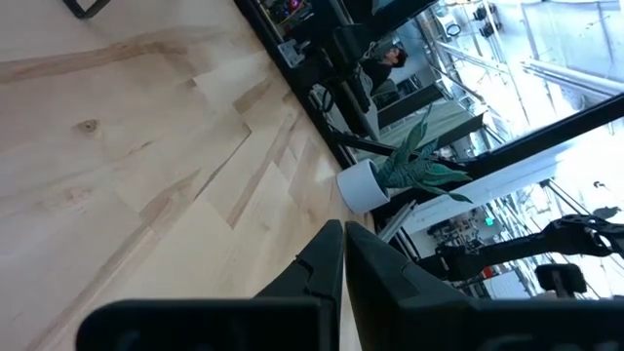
Of the spot at (298, 92) and the spot at (529, 213), the lower depth value goes to the spot at (298, 92).
Of the spot at (474, 37) and the spot at (399, 161), the lower depth value goes to the spot at (399, 161).
Of the spot at (371, 173) and the spot at (487, 56), the lower depth value goes to the spot at (371, 173).
